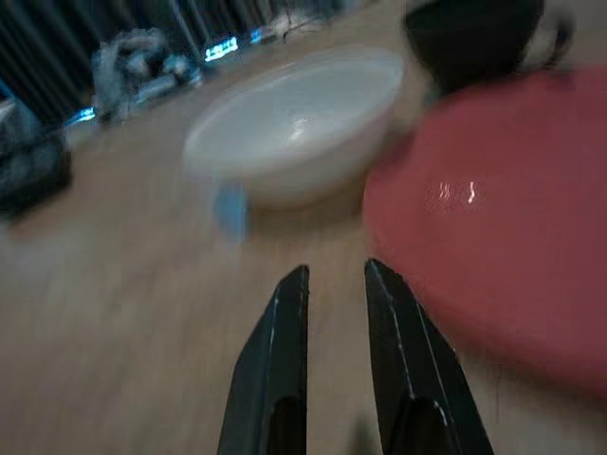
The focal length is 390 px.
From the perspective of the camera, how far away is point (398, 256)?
16.5 centimetres

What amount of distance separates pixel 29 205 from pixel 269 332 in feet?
1.603

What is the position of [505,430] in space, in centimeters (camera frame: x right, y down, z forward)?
(5.8, 6.2, 11.5)

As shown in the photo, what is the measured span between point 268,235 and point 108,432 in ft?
0.421

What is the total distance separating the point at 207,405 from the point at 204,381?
0.041 feet

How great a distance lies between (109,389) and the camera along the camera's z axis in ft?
0.628

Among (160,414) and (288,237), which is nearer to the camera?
(160,414)

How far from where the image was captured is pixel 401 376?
67 millimetres

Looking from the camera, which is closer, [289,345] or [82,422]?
[289,345]

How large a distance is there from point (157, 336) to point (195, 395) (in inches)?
2.08

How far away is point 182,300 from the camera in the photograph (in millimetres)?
225

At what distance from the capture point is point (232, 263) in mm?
234

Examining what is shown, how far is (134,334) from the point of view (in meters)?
0.218

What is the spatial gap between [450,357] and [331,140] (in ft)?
0.545

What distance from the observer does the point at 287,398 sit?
6.4 cm

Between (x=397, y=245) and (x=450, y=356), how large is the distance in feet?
0.335

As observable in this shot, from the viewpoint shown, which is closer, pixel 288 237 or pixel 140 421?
pixel 140 421

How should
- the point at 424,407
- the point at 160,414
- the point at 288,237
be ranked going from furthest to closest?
the point at 288,237, the point at 160,414, the point at 424,407

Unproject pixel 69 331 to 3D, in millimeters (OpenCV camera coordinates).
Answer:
(-152, 69, 241)

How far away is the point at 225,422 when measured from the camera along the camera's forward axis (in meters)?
0.067

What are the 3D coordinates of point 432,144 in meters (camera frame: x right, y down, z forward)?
(0.073, -0.046, 0.230)

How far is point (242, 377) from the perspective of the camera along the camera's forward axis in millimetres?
71

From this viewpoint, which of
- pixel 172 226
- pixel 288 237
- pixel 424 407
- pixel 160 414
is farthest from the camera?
pixel 172 226
